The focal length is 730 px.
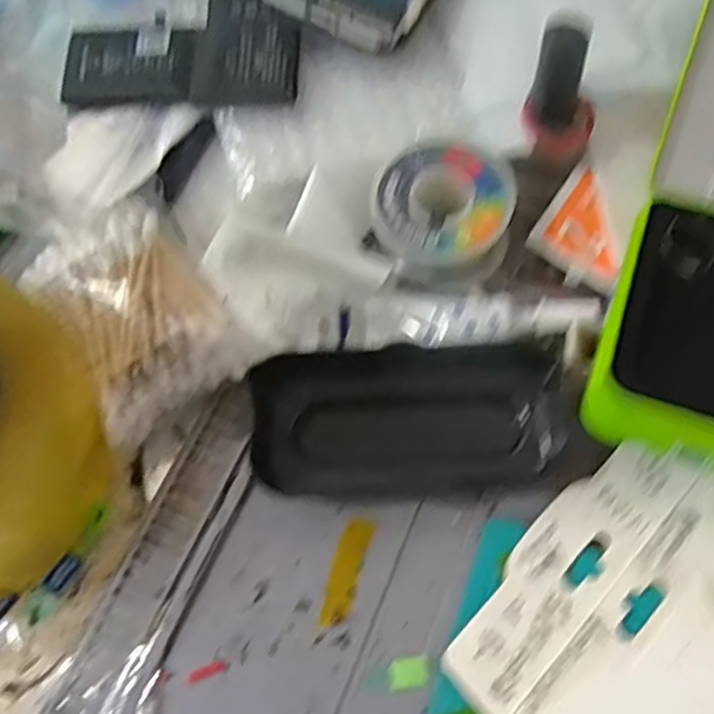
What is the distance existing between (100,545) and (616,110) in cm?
26.1

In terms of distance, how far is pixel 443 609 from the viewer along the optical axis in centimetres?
24.6

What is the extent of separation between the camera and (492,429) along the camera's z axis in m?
0.265

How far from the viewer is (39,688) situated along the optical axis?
253 mm

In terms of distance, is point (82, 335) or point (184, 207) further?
point (184, 207)

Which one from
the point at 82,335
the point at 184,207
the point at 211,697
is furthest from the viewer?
the point at 184,207

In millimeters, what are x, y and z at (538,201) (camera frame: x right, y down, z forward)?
(74, -63, 292)

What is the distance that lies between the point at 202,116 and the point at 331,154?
5.8cm

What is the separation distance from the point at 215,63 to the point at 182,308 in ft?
0.332

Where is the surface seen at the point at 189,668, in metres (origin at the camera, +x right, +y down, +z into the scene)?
(-0.055, 0.104, 0.245)

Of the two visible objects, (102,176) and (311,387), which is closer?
(311,387)

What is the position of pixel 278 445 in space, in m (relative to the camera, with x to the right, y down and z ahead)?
(-0.027, 0.032, 0.261)

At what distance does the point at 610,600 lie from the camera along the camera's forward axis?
0.233 metres

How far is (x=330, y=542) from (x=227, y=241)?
117mm

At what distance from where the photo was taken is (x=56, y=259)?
0.283 meters

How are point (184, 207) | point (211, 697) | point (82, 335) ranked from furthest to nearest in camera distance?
point (184, 207), point (82, 335), point (211, 697)

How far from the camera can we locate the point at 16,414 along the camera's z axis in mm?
252

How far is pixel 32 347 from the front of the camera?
260 mm

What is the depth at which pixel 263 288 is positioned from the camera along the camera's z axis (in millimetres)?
282

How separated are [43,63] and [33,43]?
1.4 cm

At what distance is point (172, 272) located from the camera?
0.285 m

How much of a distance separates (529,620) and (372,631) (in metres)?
0.053
